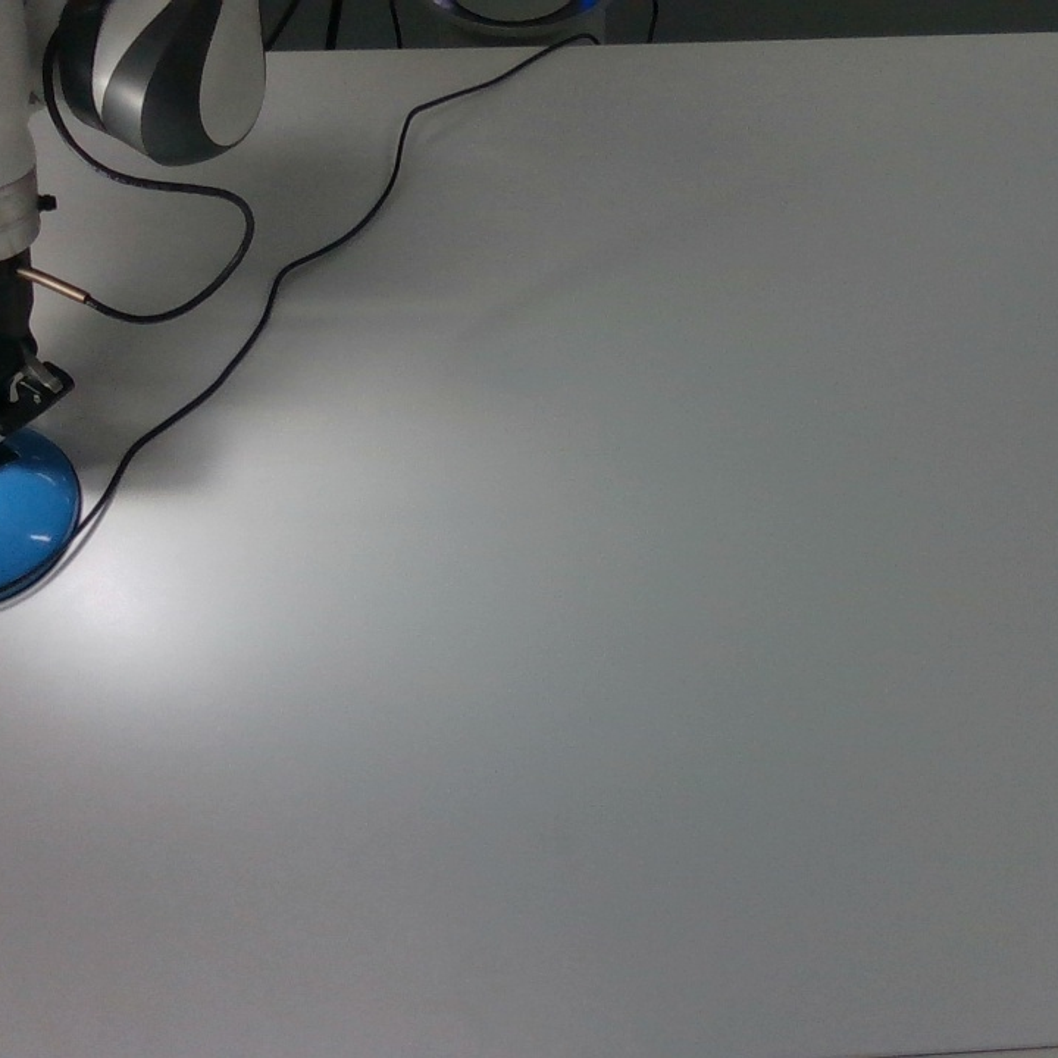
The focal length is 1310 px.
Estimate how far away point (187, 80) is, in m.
0.70
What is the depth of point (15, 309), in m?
0.78
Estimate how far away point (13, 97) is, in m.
0.69
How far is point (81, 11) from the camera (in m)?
0.70
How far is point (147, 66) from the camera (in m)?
0.70
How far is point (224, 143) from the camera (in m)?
0.75
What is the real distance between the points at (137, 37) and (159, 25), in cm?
1.3
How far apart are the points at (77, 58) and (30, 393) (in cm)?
21.3
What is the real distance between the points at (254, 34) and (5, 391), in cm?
28.9
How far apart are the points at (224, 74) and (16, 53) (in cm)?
10.3
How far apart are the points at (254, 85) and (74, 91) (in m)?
0.10
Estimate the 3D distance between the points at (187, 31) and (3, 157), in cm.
12.1
